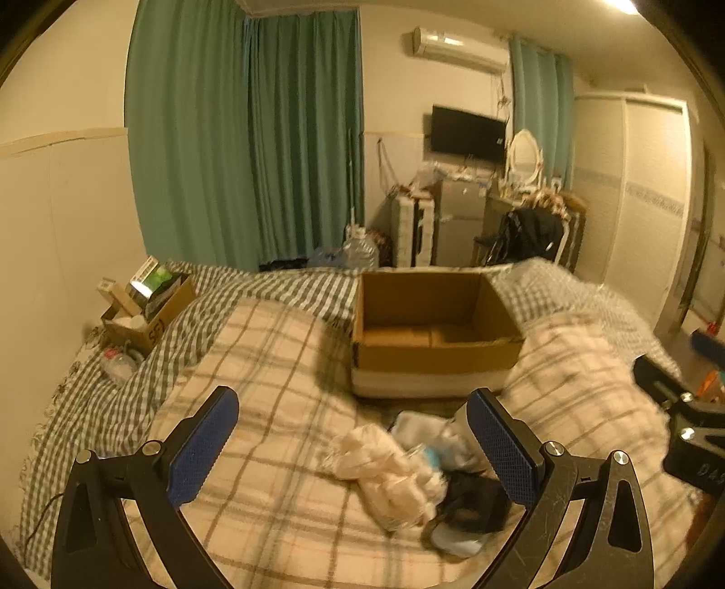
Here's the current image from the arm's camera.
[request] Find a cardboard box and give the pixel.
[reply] [431, 358]
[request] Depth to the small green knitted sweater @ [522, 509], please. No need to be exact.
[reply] This image doesn't seem to have a small green knitted sweater in it.
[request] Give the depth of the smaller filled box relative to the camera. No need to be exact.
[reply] 457 mm
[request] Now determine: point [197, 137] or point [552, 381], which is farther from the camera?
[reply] point [197, 137]
